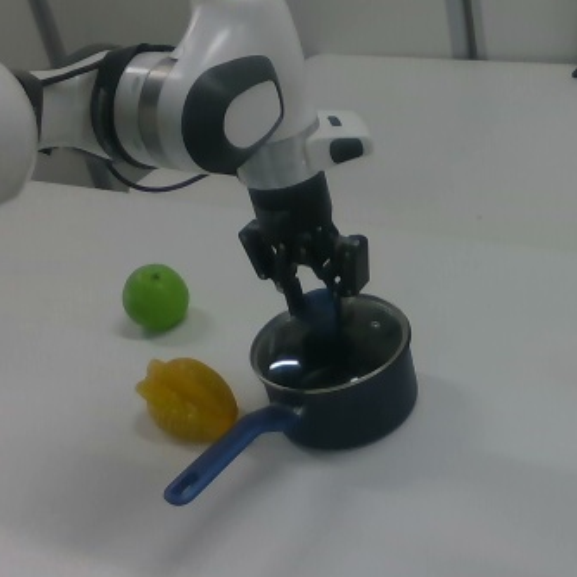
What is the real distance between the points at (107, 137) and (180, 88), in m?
0.09
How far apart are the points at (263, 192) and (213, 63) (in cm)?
16.7
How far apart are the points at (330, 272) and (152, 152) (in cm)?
24.0
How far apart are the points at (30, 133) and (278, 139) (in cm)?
28.5
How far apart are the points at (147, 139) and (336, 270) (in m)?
0.26
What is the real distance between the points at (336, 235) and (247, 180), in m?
0.11
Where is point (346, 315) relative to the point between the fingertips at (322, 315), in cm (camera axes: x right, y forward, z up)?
2.8, -2.8, 0.1
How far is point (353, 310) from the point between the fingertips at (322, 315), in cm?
4.2
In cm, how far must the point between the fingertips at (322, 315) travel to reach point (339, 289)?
6.3
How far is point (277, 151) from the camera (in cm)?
93.8
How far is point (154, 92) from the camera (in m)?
0.84
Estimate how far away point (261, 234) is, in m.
1.06
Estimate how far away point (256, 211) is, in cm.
99.8
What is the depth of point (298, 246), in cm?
103.4
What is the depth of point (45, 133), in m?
0.83
